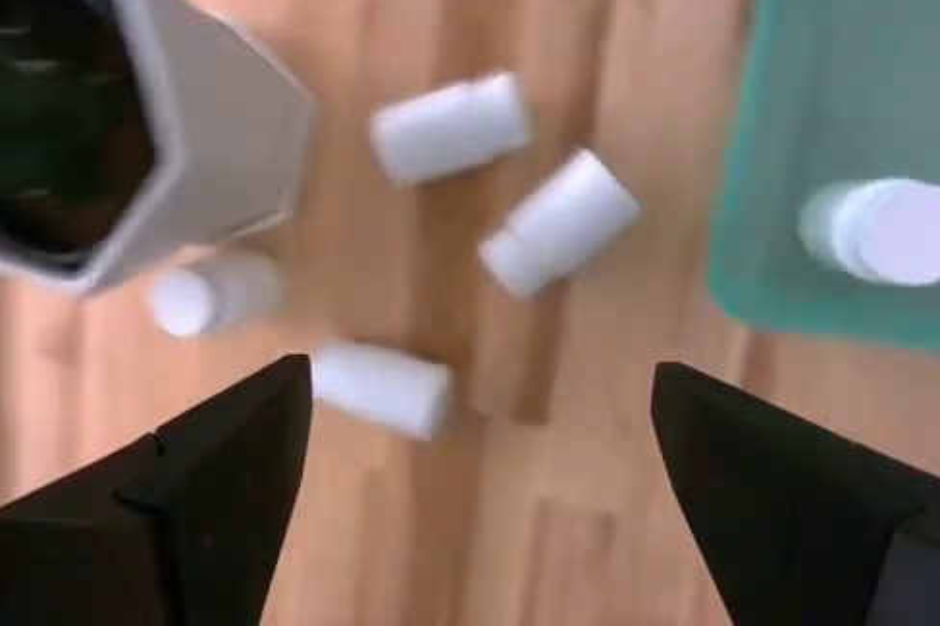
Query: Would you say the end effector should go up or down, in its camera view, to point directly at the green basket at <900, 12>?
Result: up
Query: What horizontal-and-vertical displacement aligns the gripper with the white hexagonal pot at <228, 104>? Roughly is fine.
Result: left 10 centimetres; up 4 centimetres
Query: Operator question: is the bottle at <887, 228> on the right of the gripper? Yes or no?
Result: yes
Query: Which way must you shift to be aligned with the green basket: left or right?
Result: right
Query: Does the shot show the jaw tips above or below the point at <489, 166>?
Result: below
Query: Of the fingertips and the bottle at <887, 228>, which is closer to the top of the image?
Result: the bottle at <887, 228>
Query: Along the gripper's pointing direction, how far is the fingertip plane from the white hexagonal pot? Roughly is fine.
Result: about 17 centimetres
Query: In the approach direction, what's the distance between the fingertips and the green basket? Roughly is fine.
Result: about 20 centimetres
